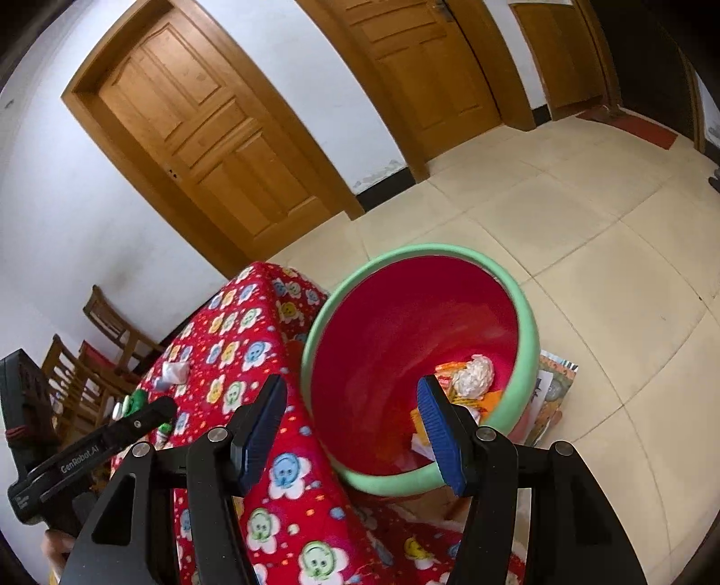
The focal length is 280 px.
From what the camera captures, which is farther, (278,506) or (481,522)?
(278,506)

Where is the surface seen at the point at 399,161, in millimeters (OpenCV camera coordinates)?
(255, -815, 1390)

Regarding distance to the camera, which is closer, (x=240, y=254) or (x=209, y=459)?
(x=209, y=459)

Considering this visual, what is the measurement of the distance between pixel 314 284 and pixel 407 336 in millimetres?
278

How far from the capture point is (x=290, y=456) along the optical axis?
0.18 m

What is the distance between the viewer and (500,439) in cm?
7.0

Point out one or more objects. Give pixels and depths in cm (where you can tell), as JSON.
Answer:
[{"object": "round bin", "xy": [533, 342], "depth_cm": 15.8}, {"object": "pale tiled floor", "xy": [607, 252]}, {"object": "crumpled white paper ball", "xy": [472, 376], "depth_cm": 36.5}]

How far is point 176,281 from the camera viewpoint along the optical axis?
1641mm

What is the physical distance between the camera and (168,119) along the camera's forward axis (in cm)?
109.2

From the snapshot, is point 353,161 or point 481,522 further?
point 353,161

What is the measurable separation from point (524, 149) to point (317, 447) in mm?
1722

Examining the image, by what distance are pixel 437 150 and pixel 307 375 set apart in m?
1.78

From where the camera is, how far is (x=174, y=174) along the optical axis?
134.5 centimetres

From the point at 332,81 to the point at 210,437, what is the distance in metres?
1.50

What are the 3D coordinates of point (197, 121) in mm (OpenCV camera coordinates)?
(-920, -1093, 1165)

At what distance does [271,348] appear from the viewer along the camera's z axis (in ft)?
0.93

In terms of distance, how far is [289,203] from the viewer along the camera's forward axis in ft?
5.41

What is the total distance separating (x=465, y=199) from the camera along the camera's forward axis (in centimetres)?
117.6
